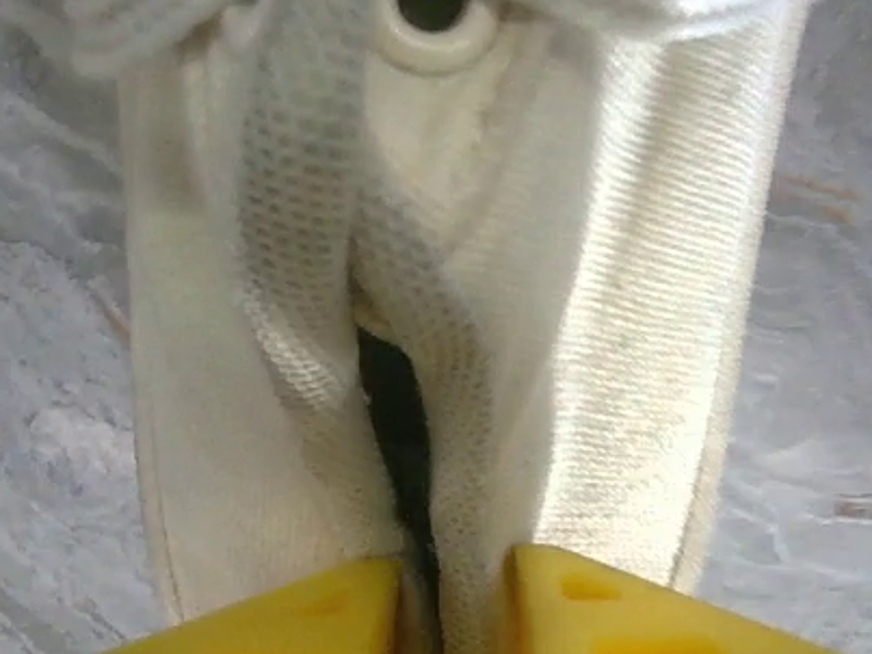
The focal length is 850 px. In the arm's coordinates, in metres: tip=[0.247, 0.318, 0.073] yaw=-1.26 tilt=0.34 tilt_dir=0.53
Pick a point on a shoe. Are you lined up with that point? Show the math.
Shoe: pixel (661, 297)
Going straight down, the gripper lands at: (453, 596)
Gap right in the image ≈ 0.025 m
Gap up in the image ≈ 0.030 m
Image right, in the arm's axes = (cos(yaw), sin(yaw)) = (cos(-1.26), sin(-1.26)) = (0.306, -0.952)
Image up, in the arm's axes = (-sin(yaw), cos(yaw)) = (0.952, 0.306)
Move = gap right · image right + gap up · image up = 0.025 · (0.306, -0.952) + 0.030 · (0.952, 0.306) = (0.036, -0.015) m
Target = tip + move = (0.247, 0.318) + (0.036, -0.015) = (0.283, 0.303) m
Length of the move = √(0.036² + (-0.015)²) = 0.039 m
Lined up (within 0.02 m)? 0.039 ≥ 0.02, so no
